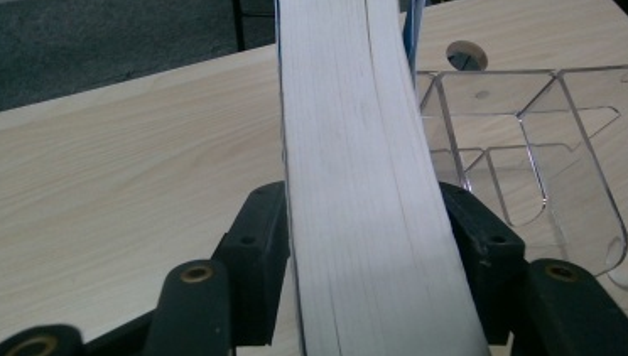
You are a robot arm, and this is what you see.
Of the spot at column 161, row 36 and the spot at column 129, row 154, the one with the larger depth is the spot at column 161, row 36.
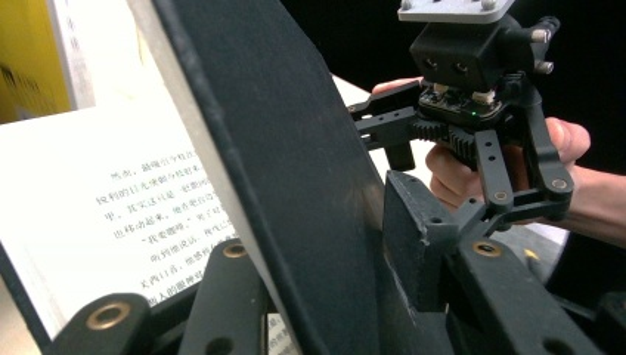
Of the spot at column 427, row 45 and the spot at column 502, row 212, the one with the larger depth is the spot at column 427, row 45.
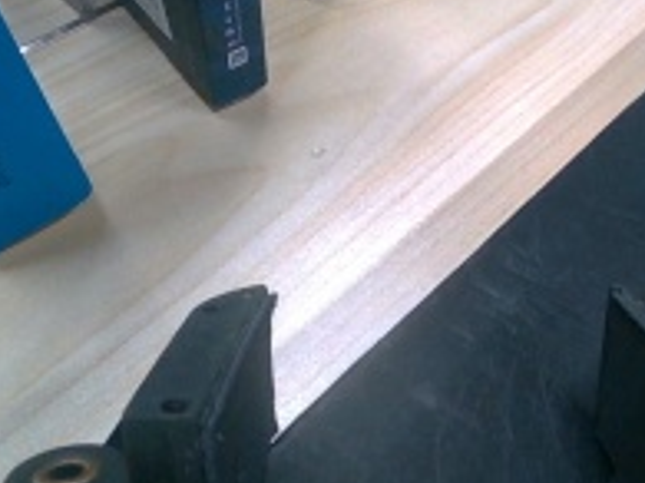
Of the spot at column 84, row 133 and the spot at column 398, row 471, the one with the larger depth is the spot at column 84, row 133.
